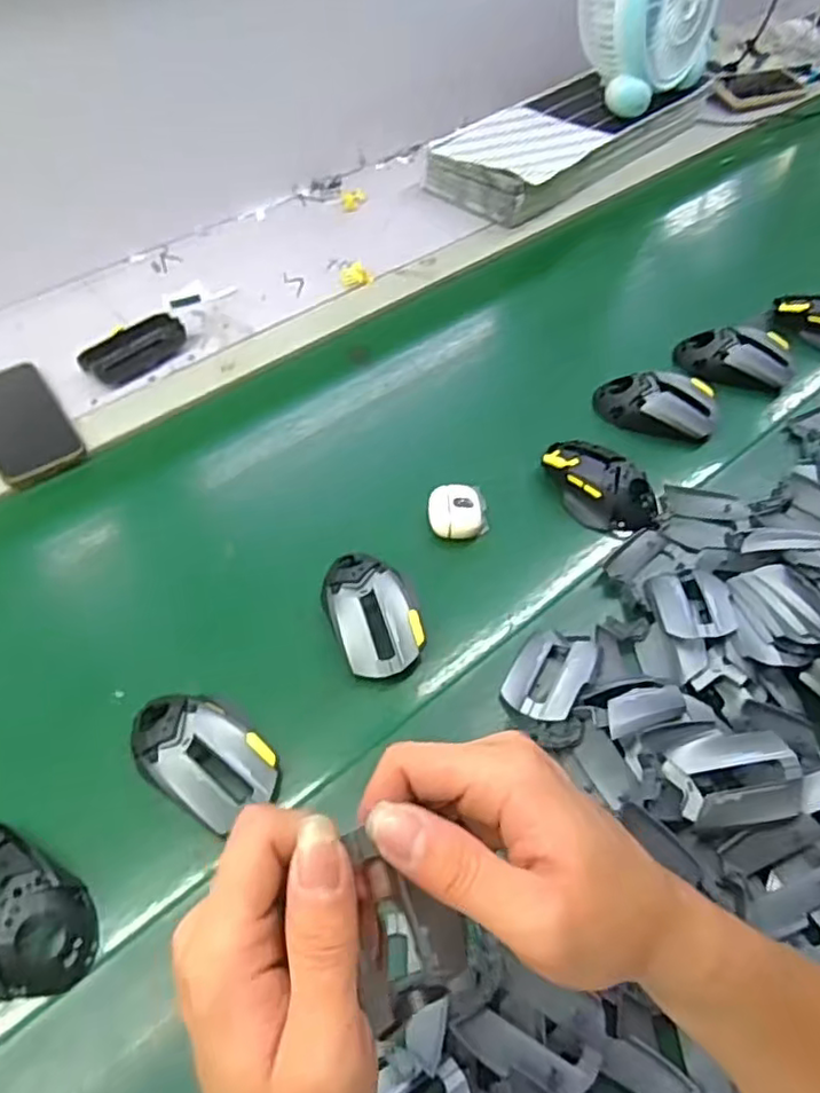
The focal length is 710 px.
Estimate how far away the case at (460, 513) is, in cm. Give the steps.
Edge pixels: (427, 513), (485, 513)
True size ≈ 5.1 cm
Size in pixels = 485 - 427 = 58 px
Distance from the camera = focal length * true size / size in pixels = 710 * 5.1 / 58 = 62.4 cm
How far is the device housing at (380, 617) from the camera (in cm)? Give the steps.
Edge pixels: (347, 554), (399, 677)
True size ≈ 10.5 cm
Size in pixels = sqrt((399 - 347)^2 + (677 - 554)^2) = 134 px
Distance from the camera = focal length * true size / size in pixels = 710 * 10.5 / 134 = 55.6 cm
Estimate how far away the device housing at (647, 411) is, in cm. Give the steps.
Edge pixels: (593, 394), (717, 416)
True size ≈ 12.8 cm
Size in pixels = sqrt((717 - 593)^2 + (416 - 394)^2) = 126 px
Distance from the camera = focal length * true size / size in pixels = 710 * 12.8 / 126 = 72.1 cm
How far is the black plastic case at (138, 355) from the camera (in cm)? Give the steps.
Edge pixels: (87, 374), (181, 322)
True size ≈ 11.4 cm
Size in pixels = sqrt((181 - 87)^2 + (374 - 322)^2) = 107 px
Distance from the camera = focal length * true size / size in pixels = 710 * 11.4 / 107 = 75.6 cm
